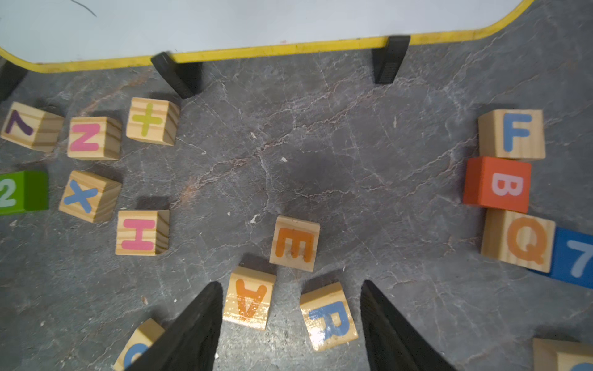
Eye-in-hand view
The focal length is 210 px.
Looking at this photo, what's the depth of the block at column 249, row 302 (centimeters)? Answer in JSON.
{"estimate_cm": 13.9}
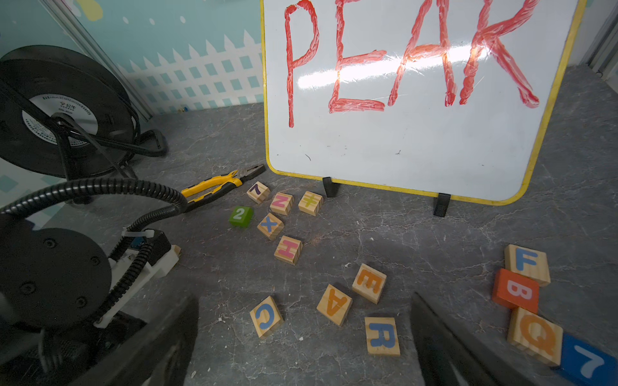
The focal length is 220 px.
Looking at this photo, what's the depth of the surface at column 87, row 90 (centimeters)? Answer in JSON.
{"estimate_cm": 45.3}
